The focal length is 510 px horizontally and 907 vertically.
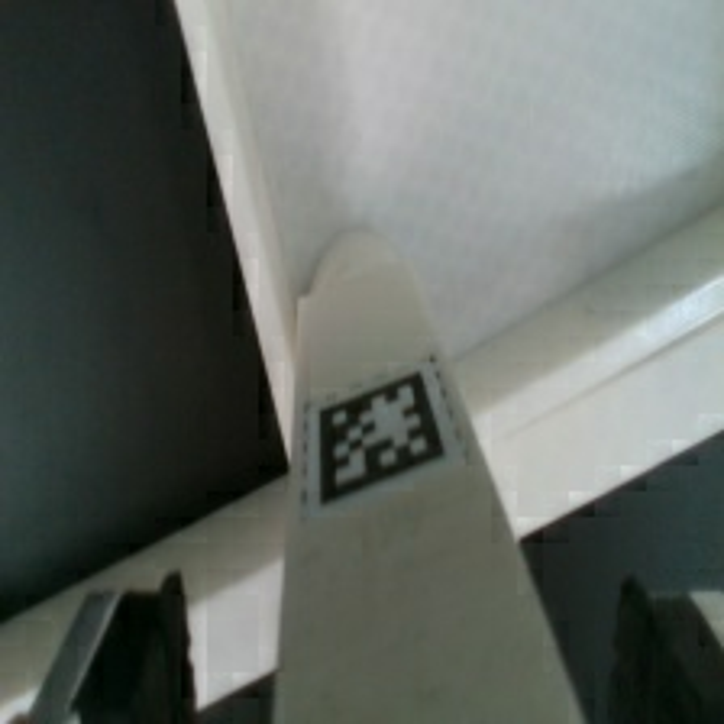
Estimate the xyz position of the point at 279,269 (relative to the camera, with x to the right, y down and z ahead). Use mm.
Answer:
(-26, -14, 150)

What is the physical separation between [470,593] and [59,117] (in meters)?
0.144

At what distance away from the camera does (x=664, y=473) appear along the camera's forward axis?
0.190 metres

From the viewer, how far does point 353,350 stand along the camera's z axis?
0.370ft

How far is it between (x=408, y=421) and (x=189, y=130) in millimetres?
97

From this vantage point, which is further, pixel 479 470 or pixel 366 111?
pixel 366 111

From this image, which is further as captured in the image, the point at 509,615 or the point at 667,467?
the point at 667,467

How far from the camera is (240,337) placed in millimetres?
166

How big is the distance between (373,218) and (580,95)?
0.067 meters

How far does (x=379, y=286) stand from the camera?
0.435 feet

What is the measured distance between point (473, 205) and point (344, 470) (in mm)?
93

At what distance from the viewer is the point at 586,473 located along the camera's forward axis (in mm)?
156

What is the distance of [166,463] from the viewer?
0.566 ft

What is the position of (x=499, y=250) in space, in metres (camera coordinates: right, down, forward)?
(0.043, -0.019, 0.166)

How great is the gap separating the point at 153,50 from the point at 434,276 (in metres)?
0.092

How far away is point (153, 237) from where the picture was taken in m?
0.158

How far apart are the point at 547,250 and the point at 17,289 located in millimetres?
167

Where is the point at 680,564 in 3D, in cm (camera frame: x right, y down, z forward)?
(12.2, 4.6, 20.0)

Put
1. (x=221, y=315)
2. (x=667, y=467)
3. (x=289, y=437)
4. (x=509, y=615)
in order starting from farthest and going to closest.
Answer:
(x=667, y=467) → (x=221, y=315) → (x=289, y=437) → (x=509, y=615)

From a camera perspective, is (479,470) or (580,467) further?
(580,467)

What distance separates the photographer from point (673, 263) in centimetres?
16.0

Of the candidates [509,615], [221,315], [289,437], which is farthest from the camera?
[221,315]

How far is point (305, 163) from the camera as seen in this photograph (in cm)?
15.5
